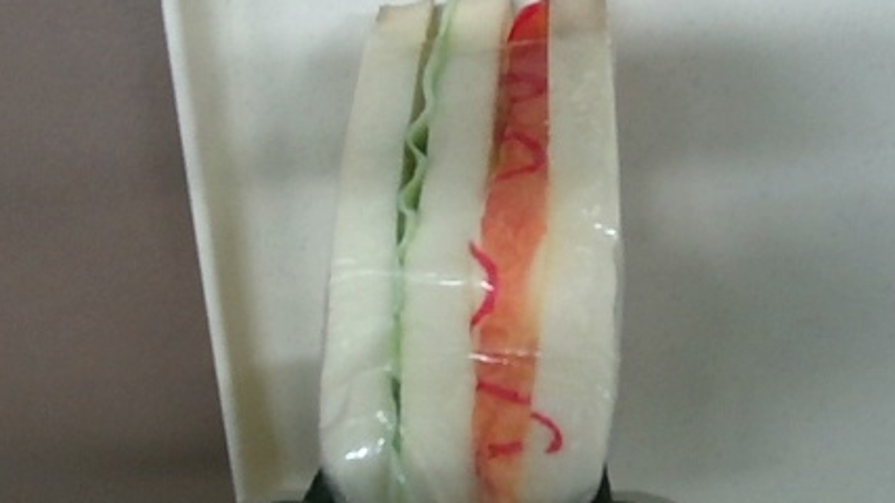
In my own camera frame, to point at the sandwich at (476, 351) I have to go up.
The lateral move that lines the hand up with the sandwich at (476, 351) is 0.3 cm to the right.
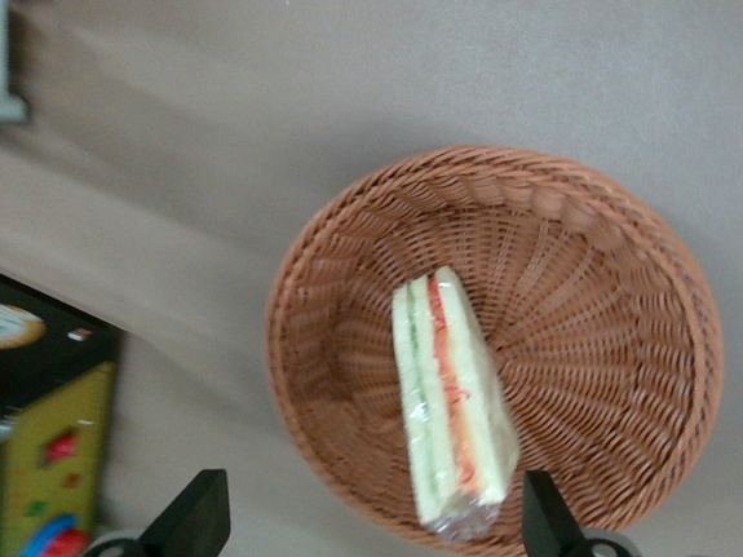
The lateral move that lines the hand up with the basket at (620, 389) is 15.7 cm to the right.
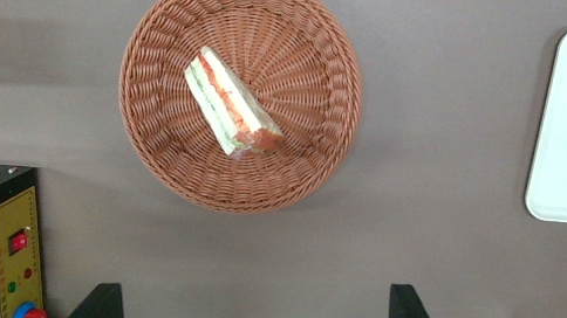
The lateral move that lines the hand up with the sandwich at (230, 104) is 5.6 cm to the left.
